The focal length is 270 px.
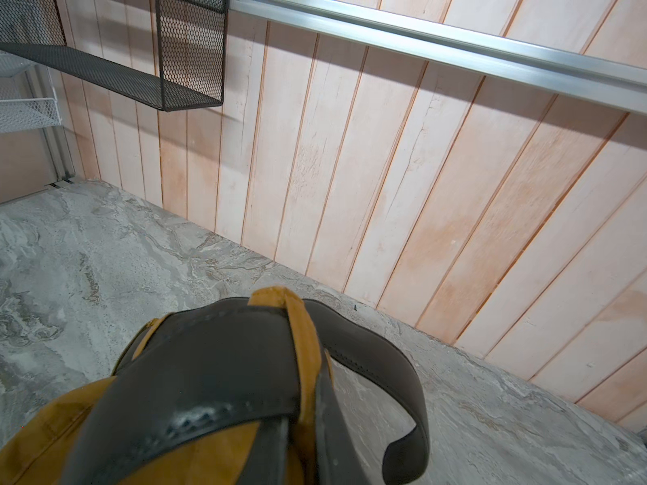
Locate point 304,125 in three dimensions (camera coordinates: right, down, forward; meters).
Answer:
(-0.031, -0.167, 0.413)

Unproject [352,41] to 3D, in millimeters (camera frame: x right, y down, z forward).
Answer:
(33, -218, 315)

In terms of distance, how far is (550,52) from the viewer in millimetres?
278

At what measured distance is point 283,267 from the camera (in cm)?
52.3

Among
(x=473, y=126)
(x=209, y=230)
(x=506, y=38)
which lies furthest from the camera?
(x=209, y=230)

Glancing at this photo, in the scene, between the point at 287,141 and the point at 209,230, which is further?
the point at 209,230

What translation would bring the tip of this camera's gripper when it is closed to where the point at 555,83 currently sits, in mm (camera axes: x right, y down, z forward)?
(236, -197, 190)

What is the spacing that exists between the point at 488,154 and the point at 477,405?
0.32 metres

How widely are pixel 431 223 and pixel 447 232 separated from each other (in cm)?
2.4

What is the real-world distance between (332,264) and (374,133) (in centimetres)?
22.0

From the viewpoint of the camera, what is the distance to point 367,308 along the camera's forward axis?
490mm

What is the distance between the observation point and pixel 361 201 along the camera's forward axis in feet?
1.43

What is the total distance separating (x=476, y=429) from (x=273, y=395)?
0.41 m

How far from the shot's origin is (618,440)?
41.0cm

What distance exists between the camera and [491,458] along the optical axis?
346 mm

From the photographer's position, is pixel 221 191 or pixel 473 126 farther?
pixel 221 191

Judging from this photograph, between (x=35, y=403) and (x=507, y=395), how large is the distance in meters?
0.59

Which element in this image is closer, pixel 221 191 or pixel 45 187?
pixel 221 191

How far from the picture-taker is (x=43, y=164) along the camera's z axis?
563 mm

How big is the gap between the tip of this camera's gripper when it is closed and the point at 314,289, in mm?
402

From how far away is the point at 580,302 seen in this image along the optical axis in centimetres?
38.2

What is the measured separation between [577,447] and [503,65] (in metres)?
0.46

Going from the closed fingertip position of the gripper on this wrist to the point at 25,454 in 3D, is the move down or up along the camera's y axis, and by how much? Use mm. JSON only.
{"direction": "down", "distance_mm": 67}

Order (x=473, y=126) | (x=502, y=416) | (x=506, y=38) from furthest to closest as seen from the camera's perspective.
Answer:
(x=502, y=416)
(x=473, y=126)
(x=506, y=38)

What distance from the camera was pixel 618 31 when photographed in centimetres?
27.8

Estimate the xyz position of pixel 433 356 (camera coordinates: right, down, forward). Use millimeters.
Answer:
(171, 167, 444)

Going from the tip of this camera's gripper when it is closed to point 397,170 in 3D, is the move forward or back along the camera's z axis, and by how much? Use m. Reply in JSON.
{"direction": "forward", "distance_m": 0.304}
